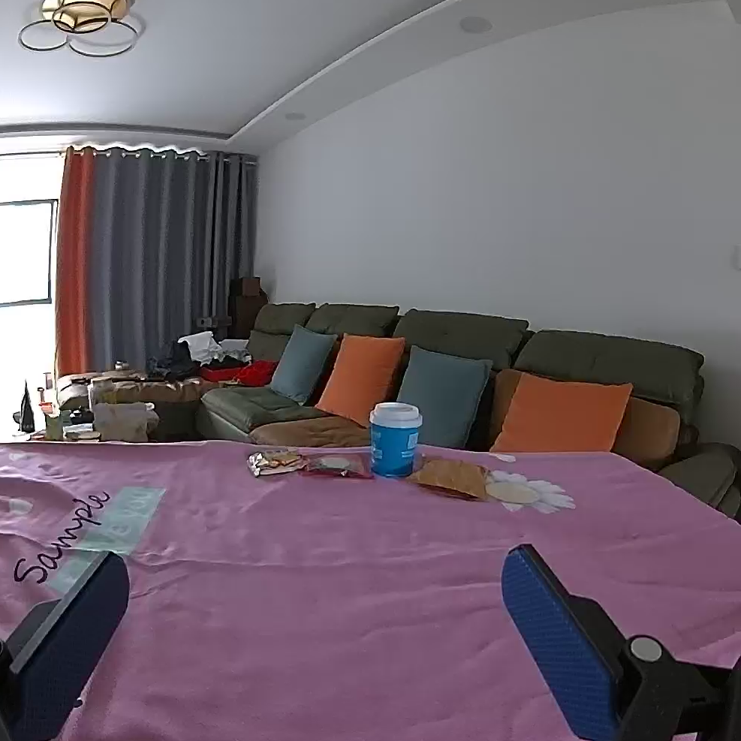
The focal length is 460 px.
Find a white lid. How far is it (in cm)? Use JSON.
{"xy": [390, 413], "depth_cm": 51.0}
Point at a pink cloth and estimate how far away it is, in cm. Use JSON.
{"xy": [315, 681], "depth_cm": 21.8}
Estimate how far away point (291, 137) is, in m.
3.253
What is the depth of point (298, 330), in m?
2.609
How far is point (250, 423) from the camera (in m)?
2.032
